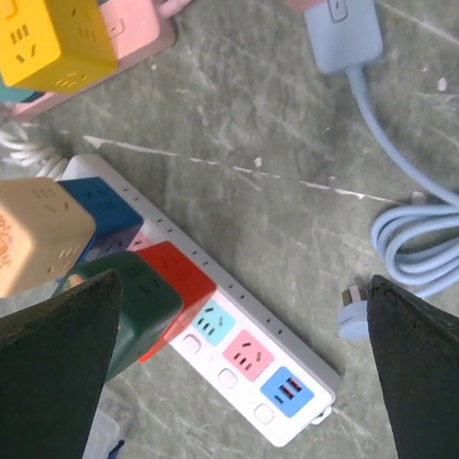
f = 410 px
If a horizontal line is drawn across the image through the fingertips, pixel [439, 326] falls below it.
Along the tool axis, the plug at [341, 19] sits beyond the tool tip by 19.1 cm.
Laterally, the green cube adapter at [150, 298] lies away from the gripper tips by 6.1 cm to the left.
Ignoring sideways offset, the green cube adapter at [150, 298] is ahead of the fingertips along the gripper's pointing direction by 4.5 cm.
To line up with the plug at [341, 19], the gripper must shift right.
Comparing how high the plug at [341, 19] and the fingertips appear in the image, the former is higher.
